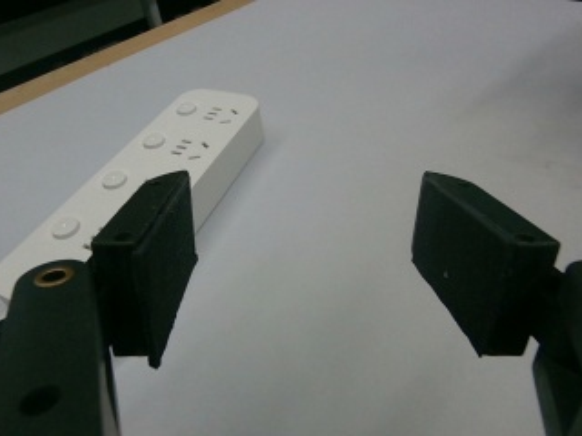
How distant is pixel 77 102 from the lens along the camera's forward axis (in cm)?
37.7

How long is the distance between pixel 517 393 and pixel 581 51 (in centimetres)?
35.3

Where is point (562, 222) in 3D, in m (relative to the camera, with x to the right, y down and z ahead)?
(0.157, 0.003, 0.232)

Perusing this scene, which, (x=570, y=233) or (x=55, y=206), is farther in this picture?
(x=55, y=206)

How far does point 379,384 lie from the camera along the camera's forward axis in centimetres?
17.4

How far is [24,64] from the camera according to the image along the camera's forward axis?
4.795 feet

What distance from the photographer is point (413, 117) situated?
319 millimetres

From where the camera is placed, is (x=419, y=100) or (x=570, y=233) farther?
(x=419, y=100)

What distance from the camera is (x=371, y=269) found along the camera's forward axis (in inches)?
8.56

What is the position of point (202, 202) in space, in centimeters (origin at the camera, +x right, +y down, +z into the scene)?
(-5.5, -1.0, 24.3)

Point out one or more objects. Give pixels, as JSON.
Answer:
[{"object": "power strip", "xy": [130, 186]}]

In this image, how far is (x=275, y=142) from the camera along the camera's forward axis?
307 millimetres

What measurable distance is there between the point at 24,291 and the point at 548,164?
0.30 metres

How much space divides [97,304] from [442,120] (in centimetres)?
30.2

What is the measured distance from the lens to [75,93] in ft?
1.28

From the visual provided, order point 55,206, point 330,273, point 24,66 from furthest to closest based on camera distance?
point 24,66
point 55,206
point 330,273

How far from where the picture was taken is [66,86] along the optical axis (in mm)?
404

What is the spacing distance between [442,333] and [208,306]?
0.12 metres
